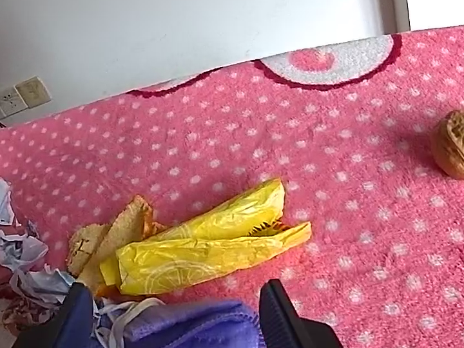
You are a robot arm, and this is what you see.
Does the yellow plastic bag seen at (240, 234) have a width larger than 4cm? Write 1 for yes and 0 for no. 0
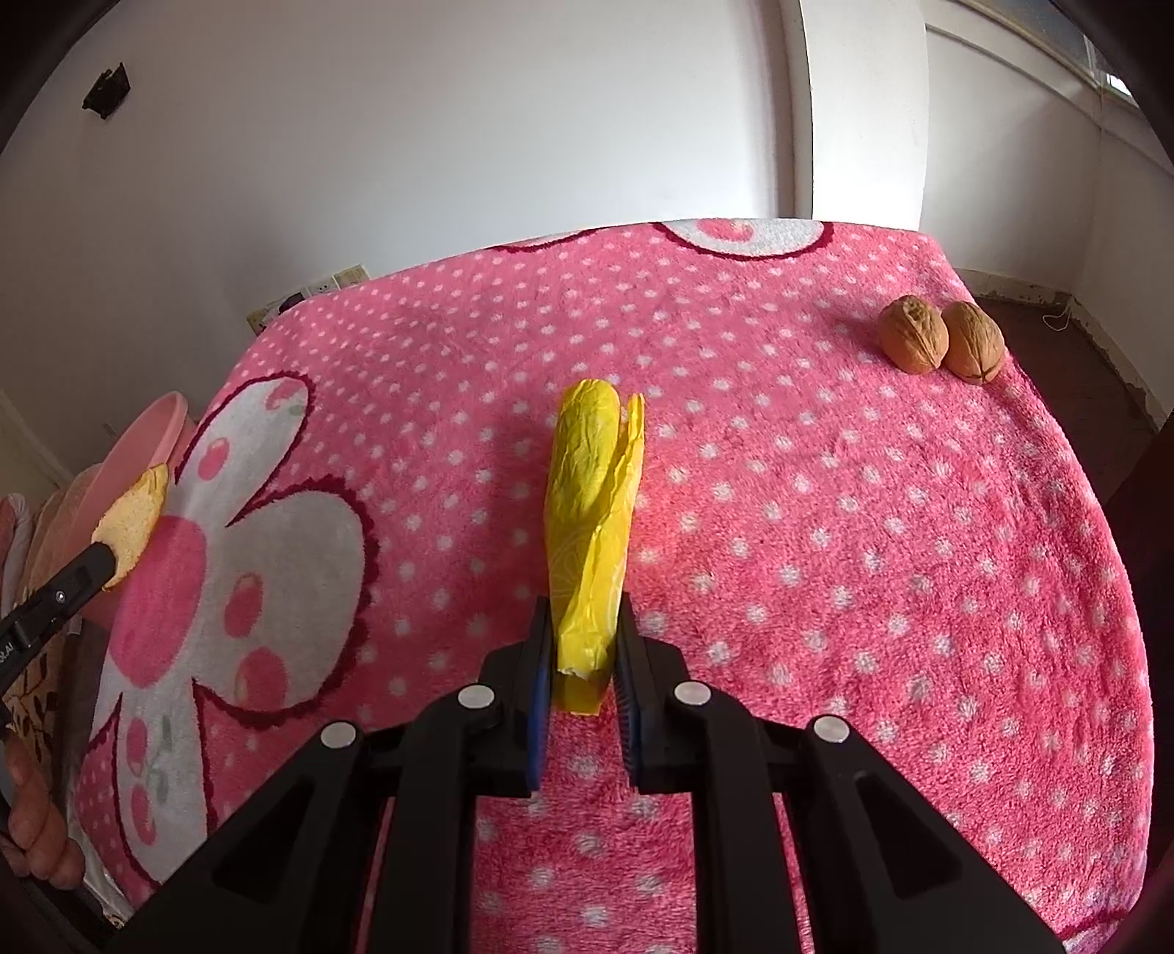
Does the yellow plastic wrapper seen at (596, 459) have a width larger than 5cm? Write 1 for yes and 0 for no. 0
